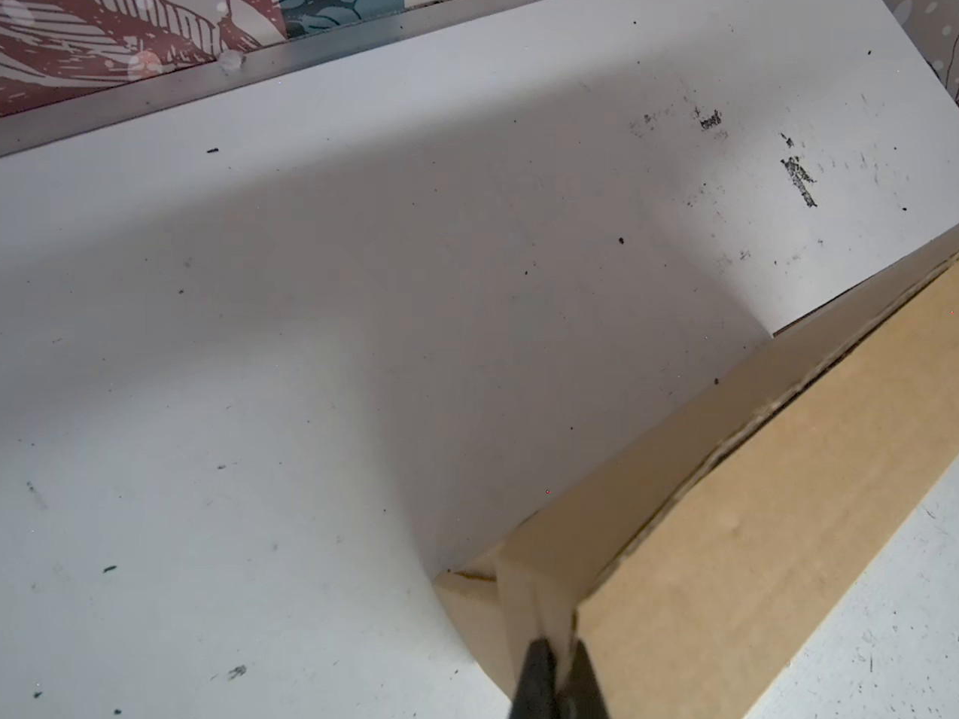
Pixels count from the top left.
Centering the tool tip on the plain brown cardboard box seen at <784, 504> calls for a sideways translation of 7 cm to the right.
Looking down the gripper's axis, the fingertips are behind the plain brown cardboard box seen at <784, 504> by 5 cm.
